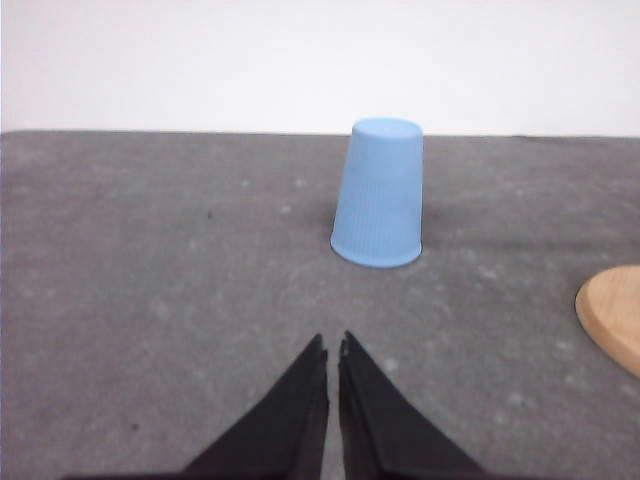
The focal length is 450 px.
<question>Are the camera and the worktop at [150, 299] separated by more than 5.4in? Yes or no?</question>
<answer>Yes</answer>
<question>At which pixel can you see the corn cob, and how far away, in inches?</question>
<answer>I don't see the corn cob anywhere in the frame.</answer>
